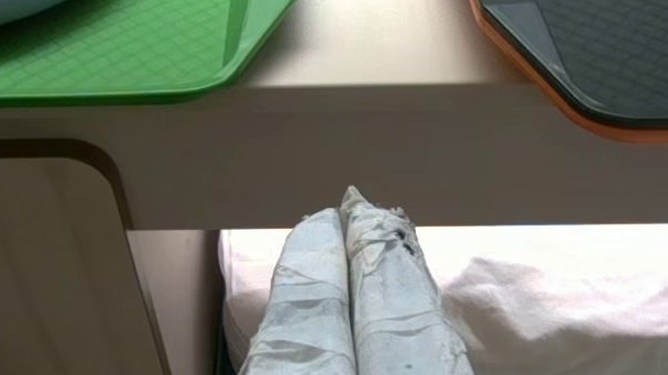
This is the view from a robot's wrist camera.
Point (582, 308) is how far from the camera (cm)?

roughly 61.1 centimeters

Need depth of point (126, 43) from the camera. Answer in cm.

roughly 35.6 centimeters

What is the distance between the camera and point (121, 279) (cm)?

roughly 40.9 centimeters

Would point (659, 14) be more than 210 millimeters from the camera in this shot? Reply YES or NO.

YES

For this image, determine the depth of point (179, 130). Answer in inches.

roughly 13.5 inches

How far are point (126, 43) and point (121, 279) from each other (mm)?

roughly 138 millimeters

